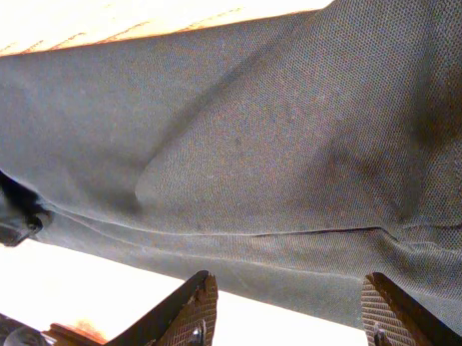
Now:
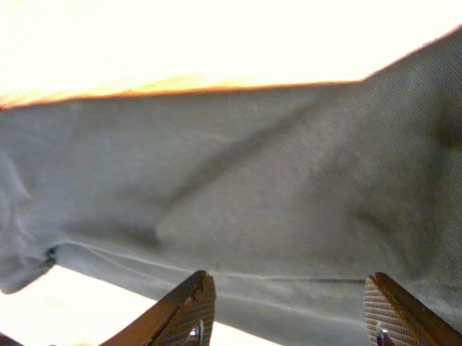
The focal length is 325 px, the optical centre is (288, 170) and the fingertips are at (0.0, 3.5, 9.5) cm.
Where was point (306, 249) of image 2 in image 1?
[289, 201]
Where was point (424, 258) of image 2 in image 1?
[412, 199]
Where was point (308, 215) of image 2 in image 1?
[289, 163]
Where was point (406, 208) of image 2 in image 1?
[391, 146]
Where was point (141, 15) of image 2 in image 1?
out of view
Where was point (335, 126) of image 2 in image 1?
[311, 57]
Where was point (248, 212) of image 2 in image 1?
[225, 165]
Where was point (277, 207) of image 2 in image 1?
[255, 157]
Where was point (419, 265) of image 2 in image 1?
[407, 207]
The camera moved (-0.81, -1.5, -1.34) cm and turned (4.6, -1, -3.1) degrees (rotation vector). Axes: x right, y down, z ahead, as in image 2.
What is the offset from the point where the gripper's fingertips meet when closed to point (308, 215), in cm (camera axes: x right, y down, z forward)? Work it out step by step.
Same point in image 1: (289, 163)
Lens distortion: small
Corrected for the turn = (289, 163) rotated by (-4.6, 1, 3.1) degrees = (294, 189)
Parallax in y = 189 - 215 = -26 px
Pixels from centre = 189 - 170 = 19 px
Depth = (focal length * move down - pixels from centre * move ahead) / parallax = (325 * (-1.5) - 19 * (-1.34)) / (-26) = (-487.5 - (-25.46)) / (-26) = -462.04 / (-26) = 17.8 cm
Right of the camera = (x - centre x) * depth / focal length = (308 - 288) * 17.8 / 325 = 1.1 cm
Down from the camera = (y - centre y) * depth / focal length = (215 - 170) * 17.8 / 325 = 2.5 cm
From the fingertips = (right, down, depth) - fingertips = (1.1, 2.5, 17.8) - (0.0, 3.5, 9.5) = (1.1, -1.0, 8.3) cm
Between the fingers? no
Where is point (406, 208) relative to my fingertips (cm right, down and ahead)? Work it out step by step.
Same point in image 1: (391, 146)
Lens distortion: small
Corrected for the turn = (391, 146) rotated by (-4.6, 1, 3.1) degrees = (398, 178)
Parallax in y = 178 - 208 = -30 px
Pixels from centre = 178 - 170 = 8 px
Depth = (focal length * move down - pixels from centre * move ahead) / parallax = (325 * (-1.5) - 8 * (-1.34)) / (-30) = (-487.5 - (-10.72)) / (-30) = -476.78 / (-30) = 15.9 cm
Right of the camera = (x - centre x) * depth / focal length = (406 - 288) * 15.9 / 325 = 5.8 cm
Down from the camera = (y - centre y) * depth / focal length = (208 - 170) * 15.9 / 325 = 1.9 cm
From the fingertips = (right, down, depth) - fingertips = (5.8, 1.9, 15.9) - (0.0, 3.5, 9.5) = (5.8, -1.6, 6.4) cm
Between the fingers? no
